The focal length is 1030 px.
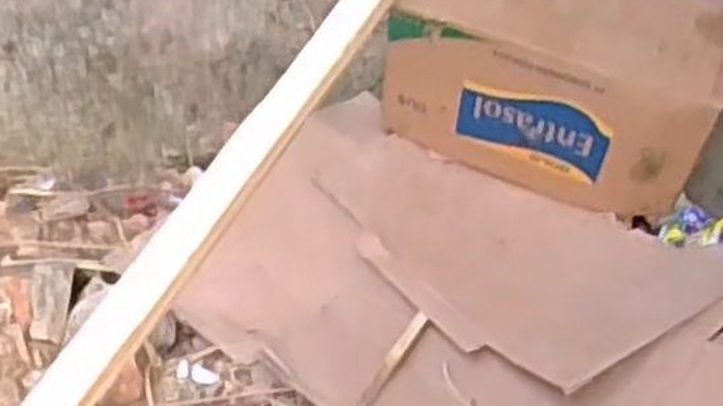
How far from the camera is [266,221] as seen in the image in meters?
1.276

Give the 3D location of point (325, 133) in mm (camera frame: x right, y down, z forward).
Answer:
(-48, -93, 1419)

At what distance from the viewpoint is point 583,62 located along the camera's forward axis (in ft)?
4.006

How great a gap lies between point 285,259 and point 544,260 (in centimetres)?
31.6

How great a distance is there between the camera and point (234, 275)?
122.8 centimetres

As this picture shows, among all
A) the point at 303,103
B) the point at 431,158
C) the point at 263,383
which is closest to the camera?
the point at 303,103

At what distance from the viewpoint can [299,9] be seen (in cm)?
148.3

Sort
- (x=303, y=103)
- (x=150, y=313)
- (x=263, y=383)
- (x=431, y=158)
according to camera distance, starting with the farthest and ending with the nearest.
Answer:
(x=431, y=158), (x=263, y=383), (x=303, y=103), (x=150, y=313)

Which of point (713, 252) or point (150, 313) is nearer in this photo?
point (150, 313)

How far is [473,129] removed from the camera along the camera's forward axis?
1.335 m

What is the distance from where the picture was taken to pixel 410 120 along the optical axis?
1.377m

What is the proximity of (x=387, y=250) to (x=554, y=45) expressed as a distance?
31.4 cm

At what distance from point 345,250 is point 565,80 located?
0.335m

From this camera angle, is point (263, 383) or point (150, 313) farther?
point (263, 383)

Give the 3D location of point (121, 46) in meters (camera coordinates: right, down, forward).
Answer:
(-0.325, -0.210, 1.443)

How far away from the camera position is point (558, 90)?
1254mm

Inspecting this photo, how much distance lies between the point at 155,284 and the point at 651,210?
1.066m

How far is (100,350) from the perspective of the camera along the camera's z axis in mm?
339

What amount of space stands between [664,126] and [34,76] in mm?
837

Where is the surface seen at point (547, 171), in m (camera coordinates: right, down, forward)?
(0.242, -0.040, 1.337)

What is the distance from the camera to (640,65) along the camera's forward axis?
47.66 inches

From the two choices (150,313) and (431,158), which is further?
(431,158)

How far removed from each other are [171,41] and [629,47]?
62.1 centimetres
